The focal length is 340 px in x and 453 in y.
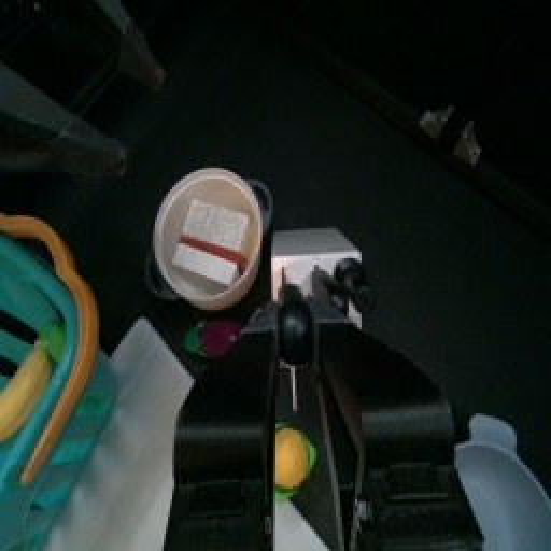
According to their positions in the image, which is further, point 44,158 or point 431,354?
point 431,354

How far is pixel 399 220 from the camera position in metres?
0.410

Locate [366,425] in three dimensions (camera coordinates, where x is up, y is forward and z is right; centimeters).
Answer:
(-2.3, 7.2, 2.0)

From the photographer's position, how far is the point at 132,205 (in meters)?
0.431

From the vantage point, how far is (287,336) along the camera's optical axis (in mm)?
122

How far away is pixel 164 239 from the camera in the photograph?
0.369 meters

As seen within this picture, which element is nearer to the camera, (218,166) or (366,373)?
(366,373)

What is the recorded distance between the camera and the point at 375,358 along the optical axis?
92 millimetres

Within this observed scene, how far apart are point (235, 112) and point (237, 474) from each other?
1.458 ft

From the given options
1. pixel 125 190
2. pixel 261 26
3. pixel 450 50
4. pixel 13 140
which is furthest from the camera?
pixel 261 26

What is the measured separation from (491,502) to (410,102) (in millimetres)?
351

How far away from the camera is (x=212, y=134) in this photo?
45.5cm

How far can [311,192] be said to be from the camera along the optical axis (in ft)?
1.395

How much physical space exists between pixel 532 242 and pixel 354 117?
24.4 centimetres

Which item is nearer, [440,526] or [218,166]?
[440,526]

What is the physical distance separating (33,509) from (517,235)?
0.534m

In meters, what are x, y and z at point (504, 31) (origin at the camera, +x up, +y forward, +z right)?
(0.178, 0.317, 0.216)

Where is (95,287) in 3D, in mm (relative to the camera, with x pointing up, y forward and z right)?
(-3, 403, -215)

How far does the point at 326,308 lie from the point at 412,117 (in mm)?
380

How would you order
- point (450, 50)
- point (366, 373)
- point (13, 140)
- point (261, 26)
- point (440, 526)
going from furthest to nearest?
point (261, 26)
point (450, 50)
point (13, 140)
point (366, 373)
point (440, 526)

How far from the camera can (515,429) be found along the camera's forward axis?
1.131ft

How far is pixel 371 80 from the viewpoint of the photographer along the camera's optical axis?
1.473 ft

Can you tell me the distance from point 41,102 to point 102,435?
10.89 inches
